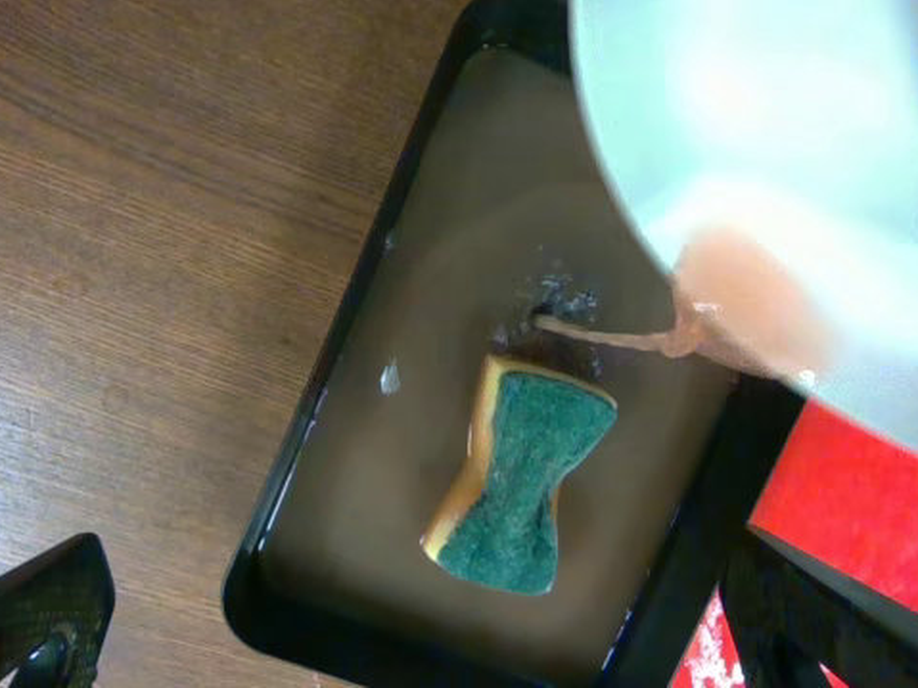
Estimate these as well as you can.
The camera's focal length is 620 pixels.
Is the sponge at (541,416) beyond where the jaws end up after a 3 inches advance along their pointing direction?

Yes.

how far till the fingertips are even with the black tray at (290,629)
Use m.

About 0.110 metres along the axis.

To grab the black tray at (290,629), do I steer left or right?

My answer: left.

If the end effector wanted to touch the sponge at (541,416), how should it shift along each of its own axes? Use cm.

Move the gripper 4.9 centimetres to the right, 6.4 centimetres down and 14.1 centimetres forward.

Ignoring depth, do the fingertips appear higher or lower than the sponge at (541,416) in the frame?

The fingertips are lower in the frame.

